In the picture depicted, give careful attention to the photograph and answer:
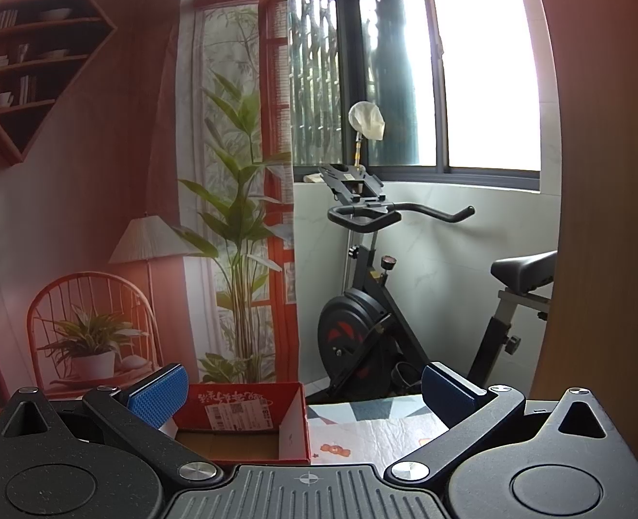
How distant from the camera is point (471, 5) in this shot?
45.86 inches

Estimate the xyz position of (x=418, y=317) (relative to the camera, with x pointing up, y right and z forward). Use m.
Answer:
(-0.249, 0.437, 1.524)

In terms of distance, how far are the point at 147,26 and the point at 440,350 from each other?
1.600 m

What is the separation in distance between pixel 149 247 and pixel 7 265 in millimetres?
439

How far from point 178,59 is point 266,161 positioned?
17.21 inches

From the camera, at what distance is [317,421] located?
747 mm

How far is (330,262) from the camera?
5.689 ft

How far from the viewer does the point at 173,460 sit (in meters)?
0.057

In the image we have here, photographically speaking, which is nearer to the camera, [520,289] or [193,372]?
[520,289]

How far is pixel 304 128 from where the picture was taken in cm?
183.2

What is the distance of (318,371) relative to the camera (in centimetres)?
174.1

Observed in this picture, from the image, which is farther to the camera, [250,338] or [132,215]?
[250,338]

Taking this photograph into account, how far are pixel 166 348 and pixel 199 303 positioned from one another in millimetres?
179

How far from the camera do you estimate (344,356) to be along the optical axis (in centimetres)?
146.8

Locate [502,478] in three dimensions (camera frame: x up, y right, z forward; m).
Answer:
(-0.038, 0.033, 0.049)

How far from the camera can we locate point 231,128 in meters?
1.036

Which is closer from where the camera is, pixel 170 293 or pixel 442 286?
pixel 170 293

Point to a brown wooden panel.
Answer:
(621, 185)
